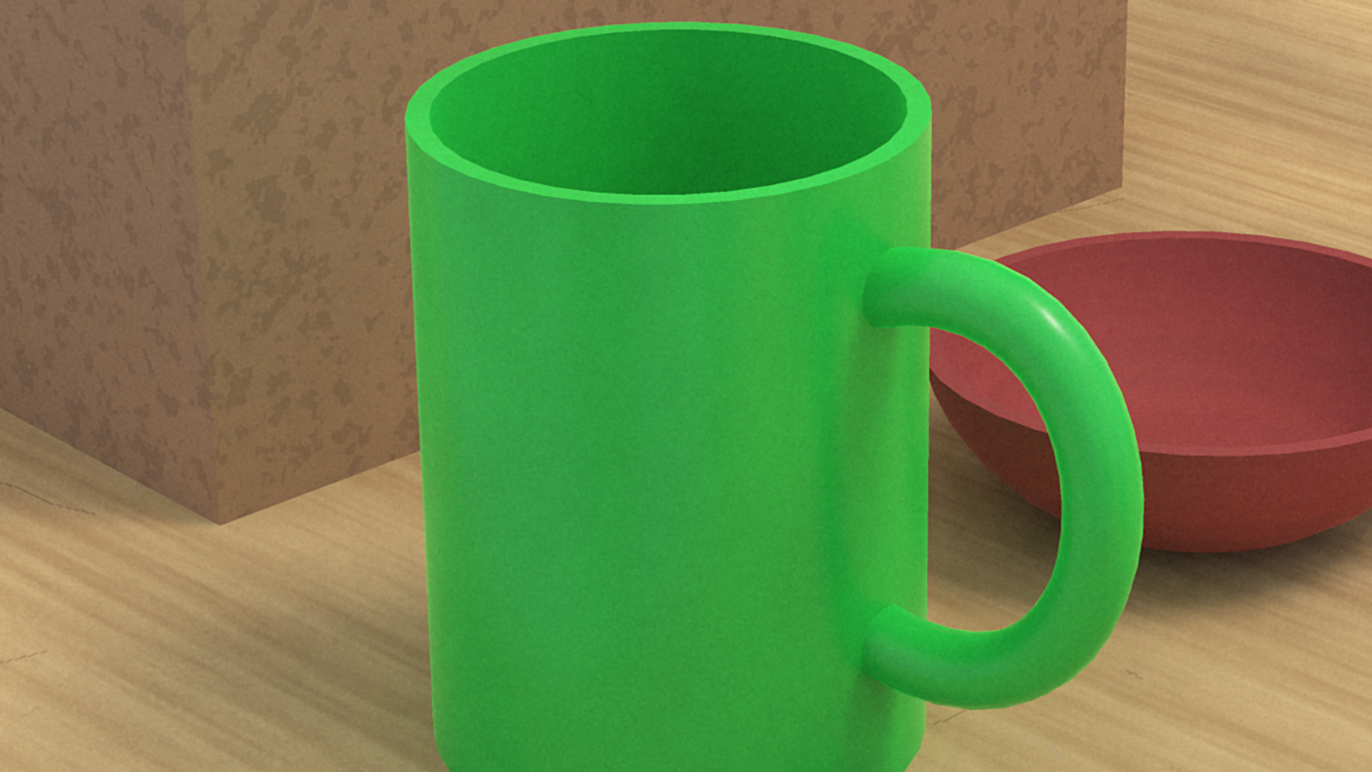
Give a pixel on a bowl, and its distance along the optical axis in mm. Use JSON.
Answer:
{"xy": [1198, 381], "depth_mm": 633}

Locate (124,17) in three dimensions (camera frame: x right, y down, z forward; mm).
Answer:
(-81, -53, 587)

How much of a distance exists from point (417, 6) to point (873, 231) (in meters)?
0.129

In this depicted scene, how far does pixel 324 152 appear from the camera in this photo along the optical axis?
600mm

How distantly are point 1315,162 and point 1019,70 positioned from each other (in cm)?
7.0

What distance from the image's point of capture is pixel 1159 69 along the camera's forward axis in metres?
0.786

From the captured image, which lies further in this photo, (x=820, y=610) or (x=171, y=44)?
(x=171, y=44)

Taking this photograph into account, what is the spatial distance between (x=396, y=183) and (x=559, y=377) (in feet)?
0.400

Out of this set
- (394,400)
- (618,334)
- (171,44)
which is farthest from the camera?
(394,400)

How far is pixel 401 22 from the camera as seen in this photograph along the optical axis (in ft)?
1.977

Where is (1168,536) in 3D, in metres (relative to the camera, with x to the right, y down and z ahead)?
(0.069, 0.022, 0.579)

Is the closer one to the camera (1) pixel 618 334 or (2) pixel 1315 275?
(1) pixel 618 334

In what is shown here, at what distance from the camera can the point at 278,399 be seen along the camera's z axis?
608 millimetres

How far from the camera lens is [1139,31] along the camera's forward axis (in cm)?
80.6

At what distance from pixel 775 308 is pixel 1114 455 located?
45 millimetres

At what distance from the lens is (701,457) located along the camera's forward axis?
19.61 inches

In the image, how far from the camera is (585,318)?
49.2 cm

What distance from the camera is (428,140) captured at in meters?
0.505
